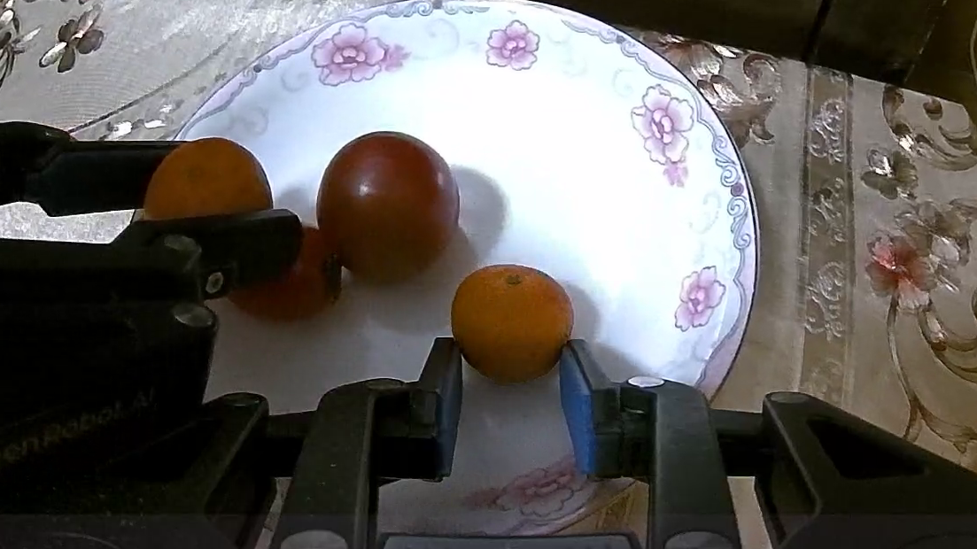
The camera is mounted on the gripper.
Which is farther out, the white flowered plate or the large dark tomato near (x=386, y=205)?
the white flowered plate
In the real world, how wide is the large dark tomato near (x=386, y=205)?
1.5 inches
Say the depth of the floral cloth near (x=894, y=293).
7.3 inches
